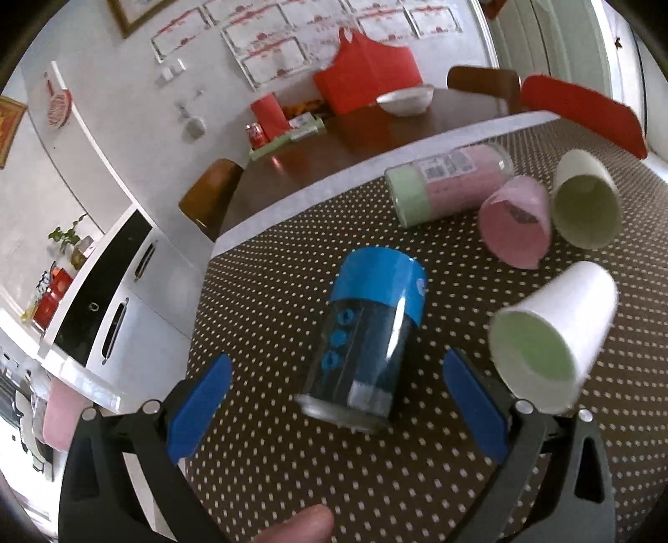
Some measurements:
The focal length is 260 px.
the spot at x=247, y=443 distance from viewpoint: 0.178 m
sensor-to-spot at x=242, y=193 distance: 0.607 m
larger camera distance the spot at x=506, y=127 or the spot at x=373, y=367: the spot at x=506, y=127
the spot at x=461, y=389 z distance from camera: 0.089 m
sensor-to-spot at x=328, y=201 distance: 0.381 m
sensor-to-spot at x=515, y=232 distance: 0.172 m
